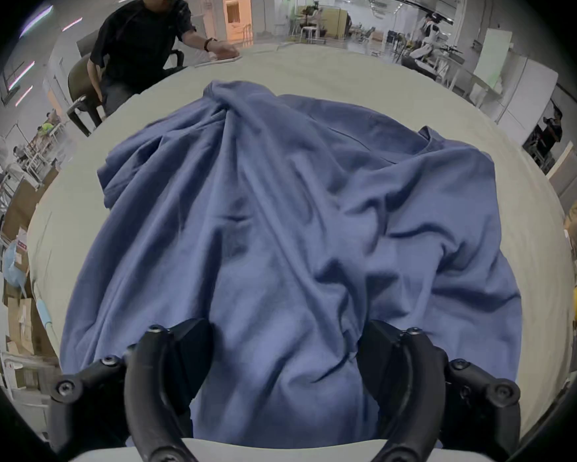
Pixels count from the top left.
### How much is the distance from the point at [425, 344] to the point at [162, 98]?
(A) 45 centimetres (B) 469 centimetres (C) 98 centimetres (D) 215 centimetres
A

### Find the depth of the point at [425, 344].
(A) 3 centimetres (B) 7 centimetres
B

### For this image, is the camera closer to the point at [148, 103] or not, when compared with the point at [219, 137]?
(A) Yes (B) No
B

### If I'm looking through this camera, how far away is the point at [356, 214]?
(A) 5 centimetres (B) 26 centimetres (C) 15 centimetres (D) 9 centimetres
C

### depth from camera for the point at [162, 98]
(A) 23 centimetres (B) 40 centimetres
A

